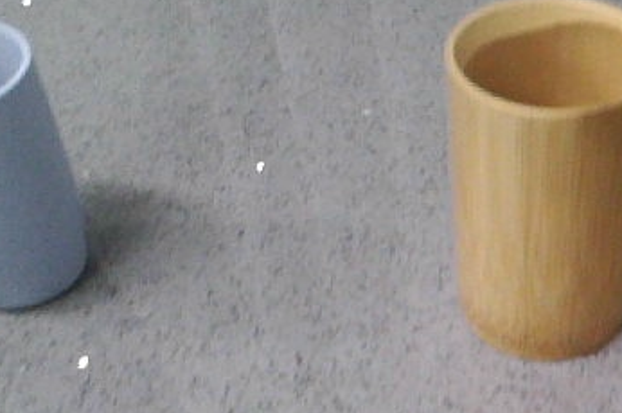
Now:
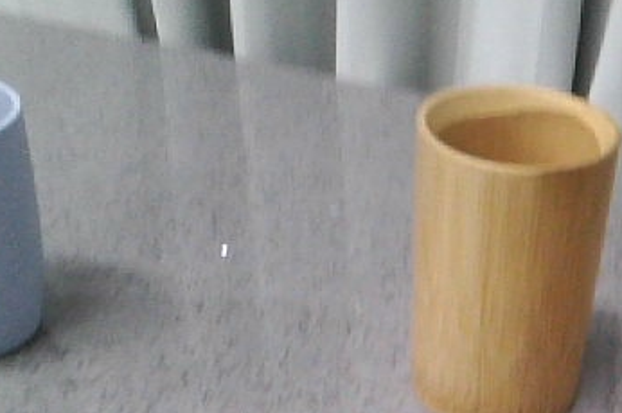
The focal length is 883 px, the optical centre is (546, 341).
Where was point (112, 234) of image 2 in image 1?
[149, 154]
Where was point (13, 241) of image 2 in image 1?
[50, 187]
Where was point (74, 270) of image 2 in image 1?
[116, 197]
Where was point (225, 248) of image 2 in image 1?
[261, 164]
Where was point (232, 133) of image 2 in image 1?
[258, 26]
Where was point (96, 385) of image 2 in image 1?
[151, 323]
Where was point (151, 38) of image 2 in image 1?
out of view
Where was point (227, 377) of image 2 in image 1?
[277, 309]
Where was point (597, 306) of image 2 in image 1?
out of view
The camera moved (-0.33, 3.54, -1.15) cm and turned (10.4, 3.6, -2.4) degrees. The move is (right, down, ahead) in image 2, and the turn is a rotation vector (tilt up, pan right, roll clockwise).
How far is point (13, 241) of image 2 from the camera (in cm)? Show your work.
In image 1: (50, 187)
Lens distortion: too large to triangulate
Depth by eye ≈ 36.8 cm
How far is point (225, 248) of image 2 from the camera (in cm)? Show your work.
In image 1: (261, 164)
Lens distortion: small
Corrected for the turn = (261, 164) rotated by (-10.4, -3.6, 2.4) degrees = (209, 312)
Parallax in y = 312 - 248 = 64 px
Pixels from centre = 312 - 341 = -29 px
Depth = (focal length * move down - pixels from centre * move ahead) / parallax = (883 * 3.54 - (-29) * (-1.15)) / 64 = (3125.82 - 33.35) / 64 = 3092.47 / 64 = 48.3 cm
